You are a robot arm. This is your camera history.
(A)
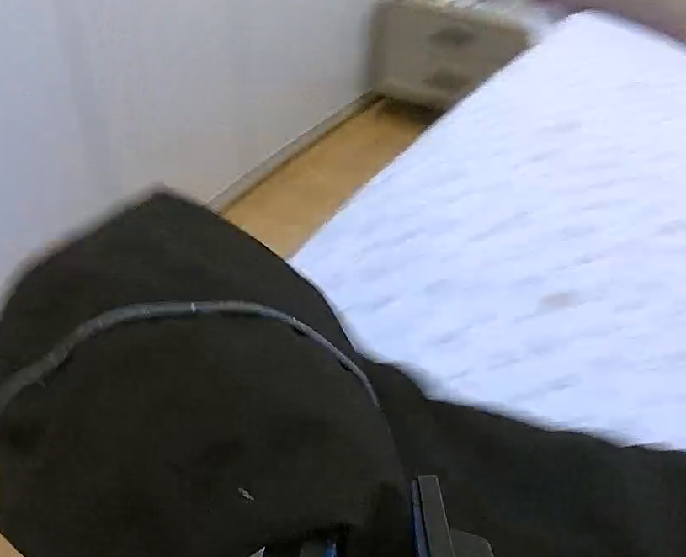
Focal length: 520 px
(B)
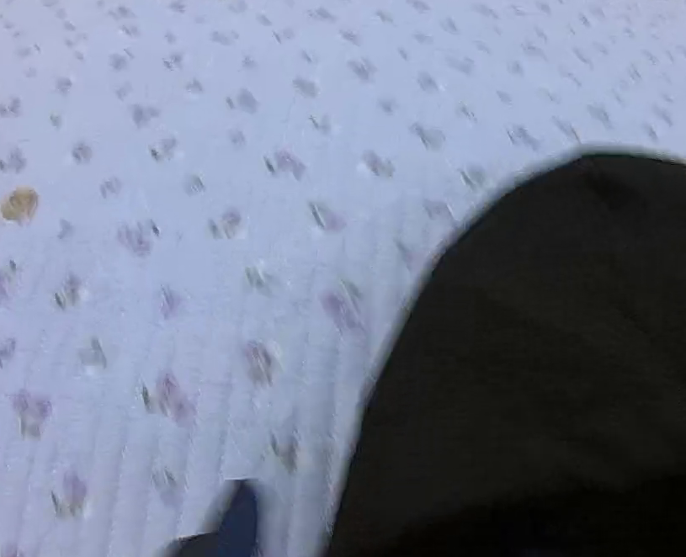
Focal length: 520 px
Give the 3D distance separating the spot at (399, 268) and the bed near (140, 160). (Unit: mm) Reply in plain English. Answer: The distance is about 123 mm.
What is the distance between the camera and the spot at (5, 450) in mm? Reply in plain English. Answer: Approximately 138 mm.
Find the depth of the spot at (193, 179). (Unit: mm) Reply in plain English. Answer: Somewhere near 207 mm.
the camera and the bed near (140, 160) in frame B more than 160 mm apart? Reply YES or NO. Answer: YES
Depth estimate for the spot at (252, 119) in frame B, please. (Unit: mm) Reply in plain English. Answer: It's roughly 230 mm from the lens.
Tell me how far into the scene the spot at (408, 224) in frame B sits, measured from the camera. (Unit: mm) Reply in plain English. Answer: Approximately 200 mm.
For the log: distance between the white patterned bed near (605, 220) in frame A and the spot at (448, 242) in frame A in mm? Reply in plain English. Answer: My estimate is 172 mm.
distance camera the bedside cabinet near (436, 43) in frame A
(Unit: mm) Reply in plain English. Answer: That's 1388 mm.
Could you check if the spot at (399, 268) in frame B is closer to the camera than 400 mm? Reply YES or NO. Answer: YES
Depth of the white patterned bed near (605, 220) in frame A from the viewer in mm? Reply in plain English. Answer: 456 mm or so.
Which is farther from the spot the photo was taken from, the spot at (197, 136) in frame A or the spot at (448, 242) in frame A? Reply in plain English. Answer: The more distant is the spot at (197, 136) in frame A.
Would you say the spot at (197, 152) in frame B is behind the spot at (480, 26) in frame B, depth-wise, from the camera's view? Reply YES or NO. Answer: NO
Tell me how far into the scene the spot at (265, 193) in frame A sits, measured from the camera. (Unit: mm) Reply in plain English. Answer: About 1335 mm.
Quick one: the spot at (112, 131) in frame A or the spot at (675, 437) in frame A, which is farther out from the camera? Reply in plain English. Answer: The spot at (112, 131) in frame A lies farther out.
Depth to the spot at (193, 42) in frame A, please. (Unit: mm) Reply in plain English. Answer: About 962 mm.
